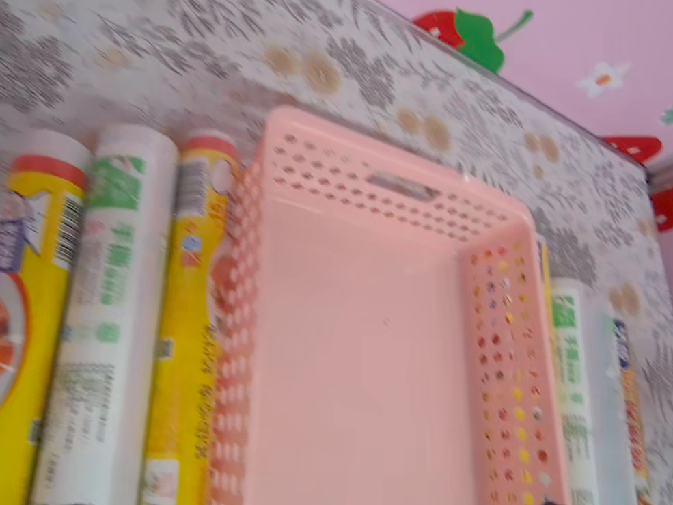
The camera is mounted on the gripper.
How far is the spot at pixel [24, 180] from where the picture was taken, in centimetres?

The spot at pixel [24, 180] has a depth from the camera of 24.4 centimeters.

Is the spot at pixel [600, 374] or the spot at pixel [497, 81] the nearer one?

Between the spot at pixel [600, 374] and the spot at pixel [497, 81], the one closer to the camera is the spot at pixel [600, 374].

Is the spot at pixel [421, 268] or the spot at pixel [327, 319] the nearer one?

Out of the spot at pixel [421, 268] and the spot at pixel [327, 319], closest to the camera is the spot at pixel [327, 319].

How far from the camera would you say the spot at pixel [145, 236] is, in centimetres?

The spot at pixel [145, 236] has a depth from the camera of 25.8 centimeters.

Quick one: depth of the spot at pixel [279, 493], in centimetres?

The depth of the spot at pixel [279, 493] is 29.9 centimeters.

